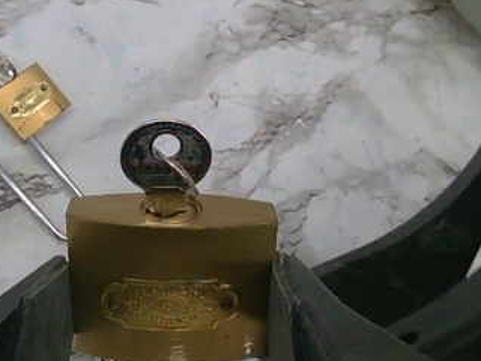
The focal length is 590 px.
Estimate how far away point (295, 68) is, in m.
0.361
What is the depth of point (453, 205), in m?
0.191
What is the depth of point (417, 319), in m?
0.139
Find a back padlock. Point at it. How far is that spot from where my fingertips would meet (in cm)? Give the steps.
Where the fingertips would meet: at (170, 269), depth ≈ 14.9 cm
Back padlock: at (172, 262), depth ≈ 13.0 cm
Forward = object depth - fingertip depth = 13.0 - 14.9 = -1.9 cm
Right of the fingertips ≈ 0.1 cm
Down from the fingertips ≈ -0.4 cm
Straight-line distance = sqrt(forward^2 + right^2 + down^2) = sqrt((-1.9)^2 + 0.1^2 + (-0.4)^2) = 1.9 cm
